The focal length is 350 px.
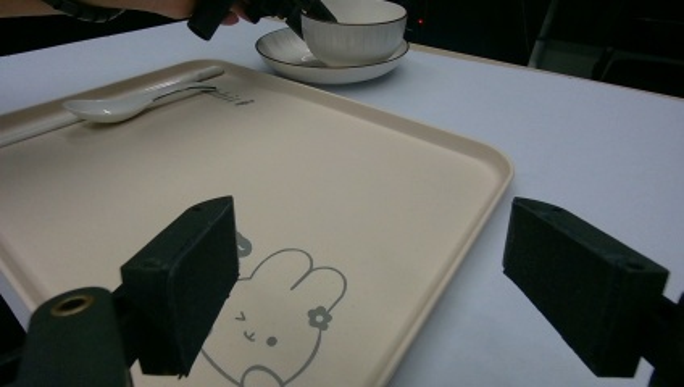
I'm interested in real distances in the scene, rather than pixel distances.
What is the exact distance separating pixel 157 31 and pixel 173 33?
0.03 m

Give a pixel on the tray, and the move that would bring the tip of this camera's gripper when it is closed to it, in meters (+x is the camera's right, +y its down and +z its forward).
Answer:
[339, 186], offset (-0.010, -0.011, 0.133)

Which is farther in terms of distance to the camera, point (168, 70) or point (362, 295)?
point (168, 70)

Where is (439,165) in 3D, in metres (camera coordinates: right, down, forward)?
(0.074, -0.021, 0.266)

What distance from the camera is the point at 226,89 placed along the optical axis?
1.240ft

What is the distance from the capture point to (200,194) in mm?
238

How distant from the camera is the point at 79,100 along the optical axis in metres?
0.32

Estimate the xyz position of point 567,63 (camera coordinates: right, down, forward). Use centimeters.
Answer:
(108.7, -62.4, 167.6)

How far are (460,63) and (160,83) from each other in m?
0.36

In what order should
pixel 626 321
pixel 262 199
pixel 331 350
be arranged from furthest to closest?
pixel 262 199 > pixel 331 350 > pixel 626 321

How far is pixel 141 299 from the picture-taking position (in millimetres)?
62

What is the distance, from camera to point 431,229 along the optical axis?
213mm

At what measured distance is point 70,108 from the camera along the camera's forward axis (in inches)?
12.10

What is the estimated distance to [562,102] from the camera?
364 millimetres

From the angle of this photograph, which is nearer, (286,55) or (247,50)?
(286,55)

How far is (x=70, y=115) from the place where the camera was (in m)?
0.32

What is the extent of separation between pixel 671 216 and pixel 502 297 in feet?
0.48

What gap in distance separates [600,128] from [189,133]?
0.37 m
